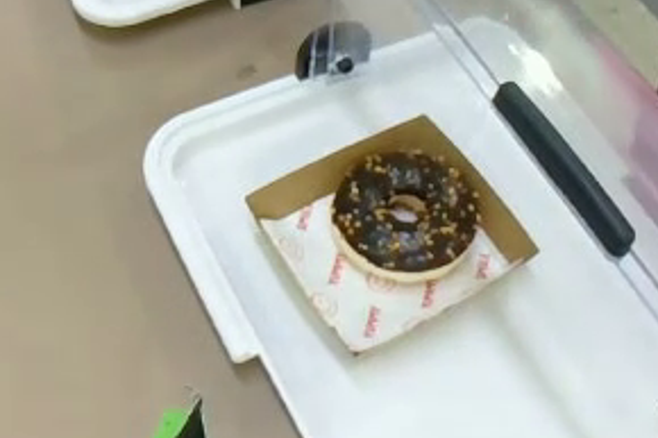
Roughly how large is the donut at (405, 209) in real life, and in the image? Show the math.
Real span ~ 9.2 cm
Edge pixels: (332, 215), (477, 215)
Apparent span = 477 - 332 = 145 px
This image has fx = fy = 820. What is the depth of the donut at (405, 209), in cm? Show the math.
Distance from the camera = focal length * real span / apparent span = 820 * 9.2 / 145 = 52.0 cm
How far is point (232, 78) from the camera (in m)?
0.602
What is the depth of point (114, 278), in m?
0.499
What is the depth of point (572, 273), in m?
0.542
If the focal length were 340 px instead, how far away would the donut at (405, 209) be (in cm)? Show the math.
Distance from the camera = focal length * real span / apparent span = 340 * 9.2 / 145 = 21.6 cm
